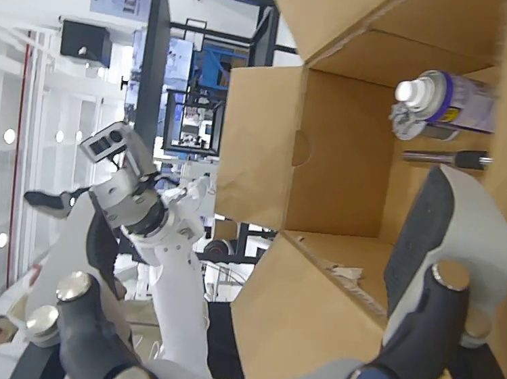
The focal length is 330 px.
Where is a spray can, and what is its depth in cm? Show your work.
Pixel: (436, 97)
Opposite edges: (442, 124), (450, 74)
Size in the image = √((450 − 442)² + (124 − 74)²) = 51 px
Real size ≈ 4.6 cm
Depth = focal length × real size / size in the image = 330 × 4.6 / 51 = 29.8 cm
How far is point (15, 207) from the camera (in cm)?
468.8
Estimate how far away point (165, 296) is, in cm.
51.1
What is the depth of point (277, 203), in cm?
46.0
